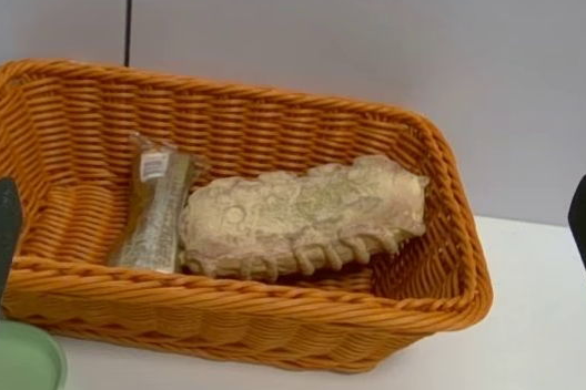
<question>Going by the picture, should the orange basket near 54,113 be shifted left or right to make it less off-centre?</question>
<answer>right</answer>
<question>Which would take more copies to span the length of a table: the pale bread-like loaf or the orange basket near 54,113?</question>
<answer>the pale bread-like loaf</answer>
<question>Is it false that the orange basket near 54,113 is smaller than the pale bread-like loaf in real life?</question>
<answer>yes</answer>
